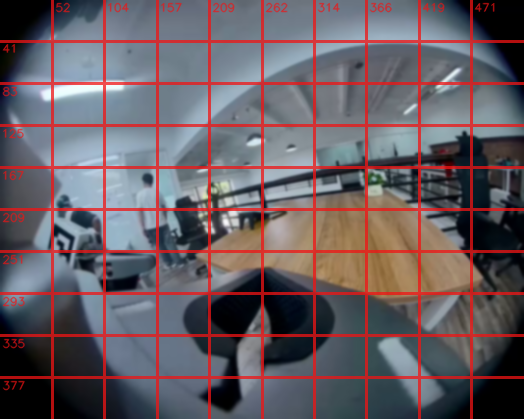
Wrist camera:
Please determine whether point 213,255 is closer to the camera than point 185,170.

Yes.

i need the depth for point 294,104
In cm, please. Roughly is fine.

352

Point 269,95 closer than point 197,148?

Yes.

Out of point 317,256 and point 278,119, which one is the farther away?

point 278,119

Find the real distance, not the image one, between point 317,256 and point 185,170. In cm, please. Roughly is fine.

576

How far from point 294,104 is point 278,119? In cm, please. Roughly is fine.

96

